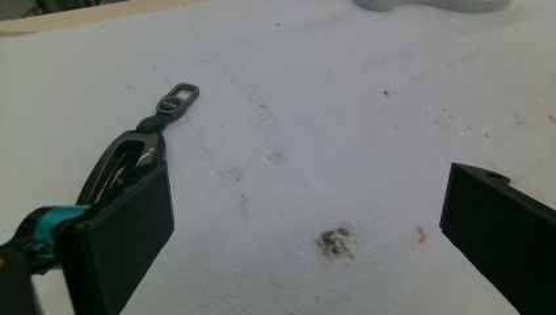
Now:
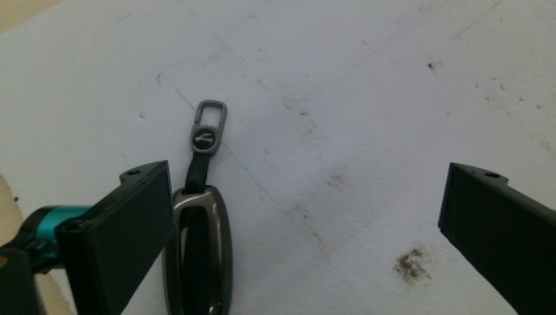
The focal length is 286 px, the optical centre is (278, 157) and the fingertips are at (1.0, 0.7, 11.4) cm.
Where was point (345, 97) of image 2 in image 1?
[303, 102]
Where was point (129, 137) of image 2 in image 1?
[111, 98]
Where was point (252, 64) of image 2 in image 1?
[232, 71]
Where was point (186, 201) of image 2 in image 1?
[131, 136]
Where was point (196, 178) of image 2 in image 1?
[147, 125]
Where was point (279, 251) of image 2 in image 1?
[202, 202]
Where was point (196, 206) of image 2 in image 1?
[136, 140]
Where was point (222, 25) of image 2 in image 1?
[218, 46]
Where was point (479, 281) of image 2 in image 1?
[408, 272]
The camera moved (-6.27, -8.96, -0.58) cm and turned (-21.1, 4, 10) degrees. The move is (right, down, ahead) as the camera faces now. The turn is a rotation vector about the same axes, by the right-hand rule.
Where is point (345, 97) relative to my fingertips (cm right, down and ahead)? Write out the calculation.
Same point in image 1: (303, 102)
Lens distortion: small
Without the rotation = (303, 102) rotated by (21.1, -4, -10) degrees = (263, -23)
Disparity in y = -23 - 97 = -120 px
Pixels from centre = -23 - 157 = -180 px
Depth = (focal length * move down - pixels from centre * move ahead) / disparity = (286 * (-8.96) - (-180) * (-0.58)) / (-120) = (-2562.56 - 104.4) / (-120) = -2666.96 / (-120) = 22.2 cm
Right of the camera = (x - centre x) * depth / focal length = (345 - 278) * 22.2 / 286 = 5.2 cm
Down from the camera = (y - centre y) * depth / focal length = (97 - 157) * 22.2 / 286 = -4.7 cm
Offset = (right, down, depth) - fingertips = (5.2, -4.7, 22.2) - (1.0, 0.7, 11.4) = (4.2, -5.4, 10.8) cm
Is that point where the fingertips would close? no
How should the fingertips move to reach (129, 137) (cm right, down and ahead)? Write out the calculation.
Same point in image 1: (111, 98)
Lens distortion: small
Without the rotation = (111, 98) rotated by (21.1, -4, -10) degrees = (36, 8)
Disparity in y = 8 - 137 = -129 px
Pixels from centre = 8 - 157 = -149 px
Depth = (focal length * move down - pixels from centre * move ahead) / disparity = (286 * (-8.96) - (-149) * (-0.58)) / (-129) = (-2562.56 - 86.42) / (-129) = -2648.98 / (-129) = 20.5 cm
Right of the camera = (x - centre x) * depth / focal length = (129 - 278) * 20.5 / 286 = -10.7 cm
Down from the camera = (y - centre y) * depth / focal length = (137 - 157) * 20.5 / 286 = -1.4 cm
Offset = (right, down, depth) - fingertips = (-10.7, -1.4, 20.5) - (1.0, 0.7, 11.4) = (-11.7, -2.1, 9.1) cm
Is that point where the fingertips would close? no
